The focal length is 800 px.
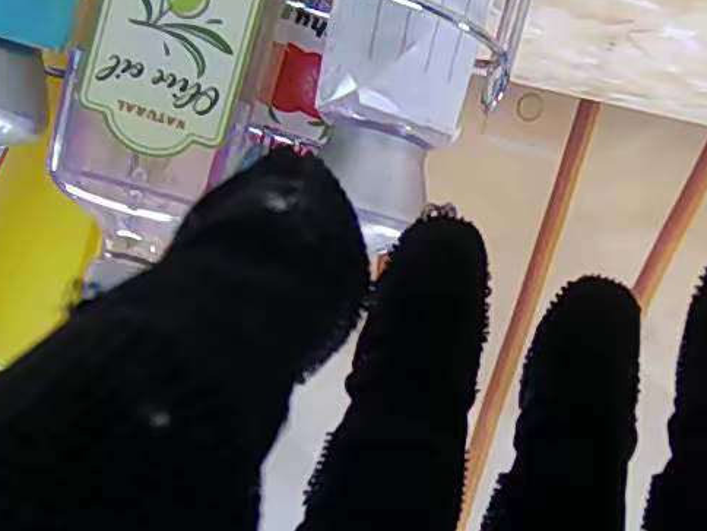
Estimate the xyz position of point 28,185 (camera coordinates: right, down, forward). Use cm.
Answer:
(-10.1, -2.4, 27.6)

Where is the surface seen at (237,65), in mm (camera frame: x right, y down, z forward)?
(-26, -47, 203)

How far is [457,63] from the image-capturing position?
8.67 inches

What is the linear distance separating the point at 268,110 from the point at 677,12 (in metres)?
0.129

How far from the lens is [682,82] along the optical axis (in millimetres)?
312

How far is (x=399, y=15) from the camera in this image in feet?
0.678

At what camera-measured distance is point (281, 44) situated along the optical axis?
8.49 inches

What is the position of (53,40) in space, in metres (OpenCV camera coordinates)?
(-0.072, -0.054, 0.215)

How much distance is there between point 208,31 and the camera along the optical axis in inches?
7.94

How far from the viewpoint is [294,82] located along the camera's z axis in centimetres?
22.3

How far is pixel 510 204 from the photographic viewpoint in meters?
0.425

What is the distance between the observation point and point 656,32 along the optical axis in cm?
26.7

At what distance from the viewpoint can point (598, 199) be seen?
404mm
